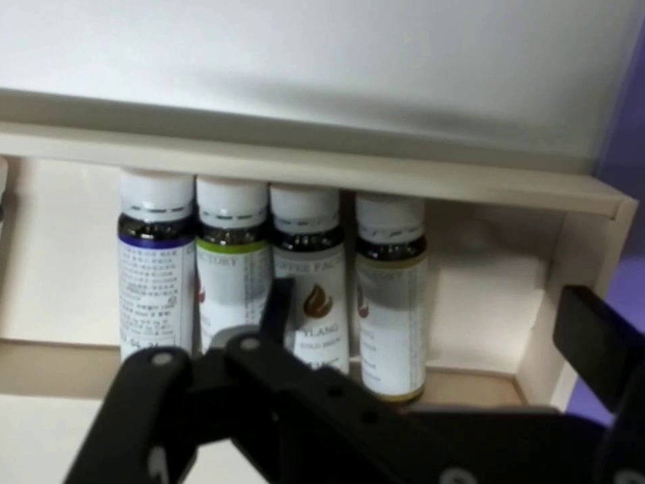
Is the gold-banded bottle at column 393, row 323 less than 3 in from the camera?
No.
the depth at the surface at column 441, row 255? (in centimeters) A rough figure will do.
Roughly 17 cm.
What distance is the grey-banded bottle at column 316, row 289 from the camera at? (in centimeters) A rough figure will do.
Depth: 16 cm.
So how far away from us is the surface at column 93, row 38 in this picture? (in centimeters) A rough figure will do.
It's about 15 cm away.
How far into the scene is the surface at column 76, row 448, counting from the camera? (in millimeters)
217 mm or so.
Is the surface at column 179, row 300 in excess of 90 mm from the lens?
Yes.
